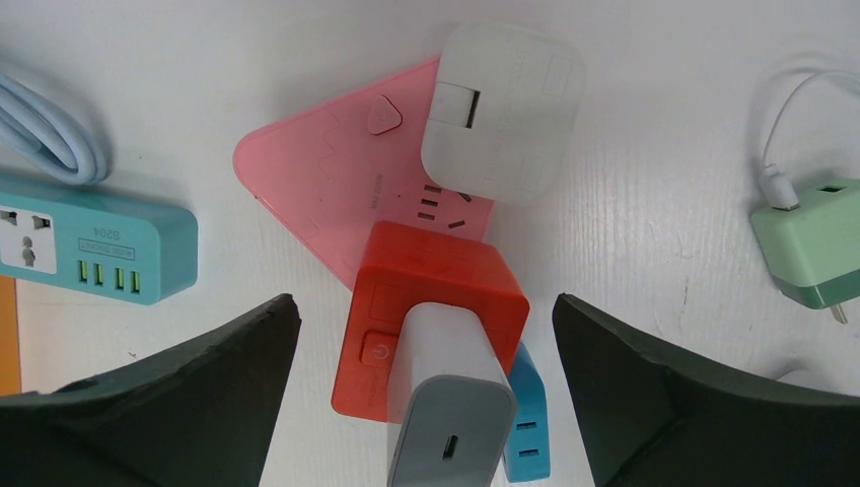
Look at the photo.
Prompt: If the robot turned its wrist camera as little as possible so that the socket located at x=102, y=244 just slipped out of view, would it turn right or left?
Response: Right

Prompt: If this photo is mirrored horizontally, which side of the pink power strip will the white adapter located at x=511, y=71 be on, right or left?
Response: Left

Prompt: Counting sideways only, which of the pink power strip or the socket sits farther from the right side of the frame?
Response: The socket

